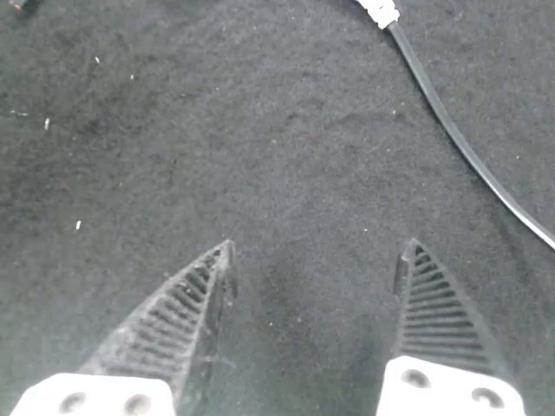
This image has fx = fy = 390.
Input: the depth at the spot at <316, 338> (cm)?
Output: 14.8 centimeters.
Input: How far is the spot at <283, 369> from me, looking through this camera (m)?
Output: Looks like 0.145 meters.
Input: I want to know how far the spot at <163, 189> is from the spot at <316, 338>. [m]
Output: Roughly 0.080 meters.
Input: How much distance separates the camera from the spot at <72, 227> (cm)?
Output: Around 14.2 centimeters.
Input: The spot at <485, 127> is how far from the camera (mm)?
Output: Approximately 169 millimeters.
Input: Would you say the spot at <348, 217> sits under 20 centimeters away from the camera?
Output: Yes
